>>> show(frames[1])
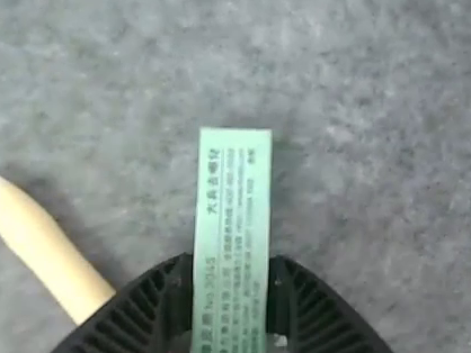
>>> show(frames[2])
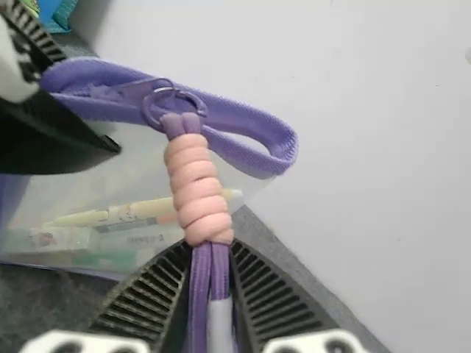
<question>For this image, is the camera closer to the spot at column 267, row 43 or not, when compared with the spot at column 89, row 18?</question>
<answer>yes</answer>
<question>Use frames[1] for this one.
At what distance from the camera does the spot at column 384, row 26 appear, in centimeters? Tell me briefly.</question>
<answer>About 13.7 cm from the camera.</answer>
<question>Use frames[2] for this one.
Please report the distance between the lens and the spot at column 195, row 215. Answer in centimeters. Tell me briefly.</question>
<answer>11.1 cm or so.</answer>
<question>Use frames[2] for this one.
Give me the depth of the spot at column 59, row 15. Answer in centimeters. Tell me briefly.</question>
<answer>Depth: 49.9 cm.</answer>
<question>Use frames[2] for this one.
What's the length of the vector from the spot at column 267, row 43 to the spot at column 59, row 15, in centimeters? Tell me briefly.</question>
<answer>Roughly 31.8 cm in a straight line.</answer>
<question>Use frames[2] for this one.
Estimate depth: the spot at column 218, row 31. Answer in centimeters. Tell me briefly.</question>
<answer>48.1 cm or so.</answer>
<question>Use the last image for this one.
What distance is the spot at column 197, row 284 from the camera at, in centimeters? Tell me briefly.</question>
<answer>Close to 10.5 cm.</answer>
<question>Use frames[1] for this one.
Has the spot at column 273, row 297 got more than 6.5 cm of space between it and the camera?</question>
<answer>yes</answer>
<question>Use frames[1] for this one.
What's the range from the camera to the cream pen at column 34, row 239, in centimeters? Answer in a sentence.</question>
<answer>I'd estimate 11.7 cm.</answer>
